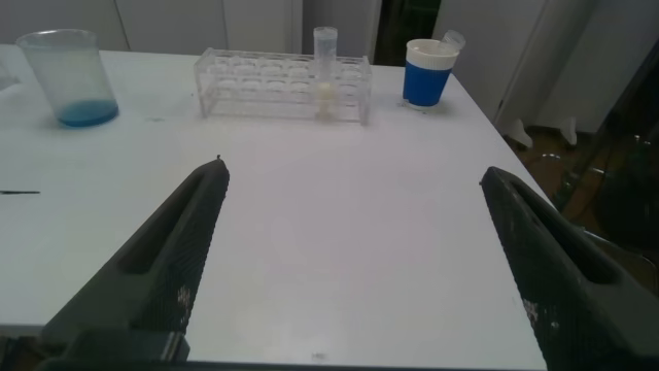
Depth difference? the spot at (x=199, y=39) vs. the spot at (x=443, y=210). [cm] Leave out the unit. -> 97.3
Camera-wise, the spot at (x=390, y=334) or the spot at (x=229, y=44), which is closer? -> spot at (x=390, y=334)
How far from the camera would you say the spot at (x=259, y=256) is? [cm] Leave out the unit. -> 30.1
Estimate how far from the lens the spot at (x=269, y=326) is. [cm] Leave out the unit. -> 25.3
